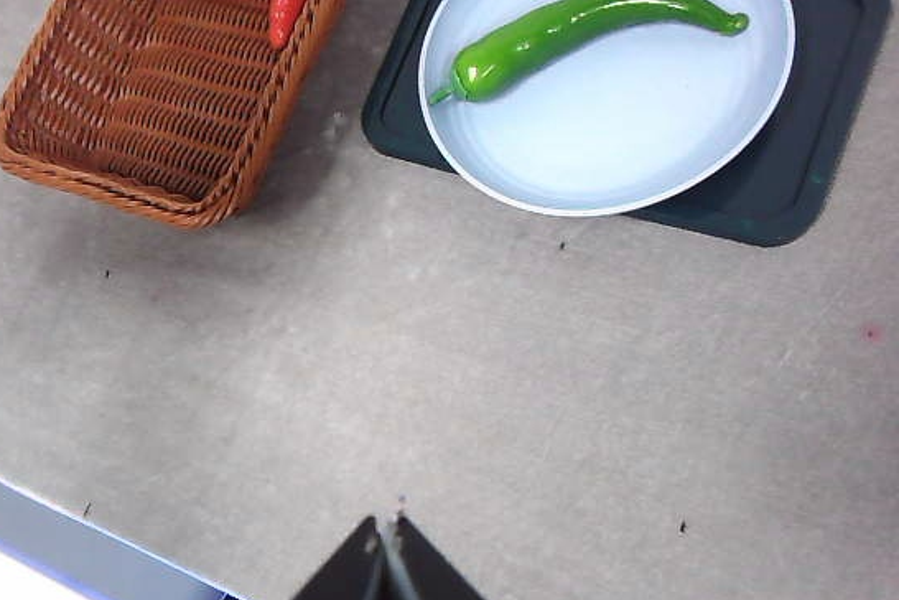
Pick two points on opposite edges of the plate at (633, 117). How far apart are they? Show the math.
Physical size ≈ 18.5 cm
Edge pixels: (422, 107), (774, 107)
Size in the image = 774 - 422 = 352 px
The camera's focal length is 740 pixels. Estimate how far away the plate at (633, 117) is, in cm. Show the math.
Depth = focal length * physical size / size in the image = 740 * 18.5 / 352 = 38.9 cm
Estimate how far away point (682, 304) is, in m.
0.398
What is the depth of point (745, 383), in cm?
38.1
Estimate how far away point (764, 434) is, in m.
0.373
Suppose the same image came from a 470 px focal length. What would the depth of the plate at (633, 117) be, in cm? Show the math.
Depth = focal length * physical size / size in the image = 470 * 18.5 / 352 = 24.7 cm
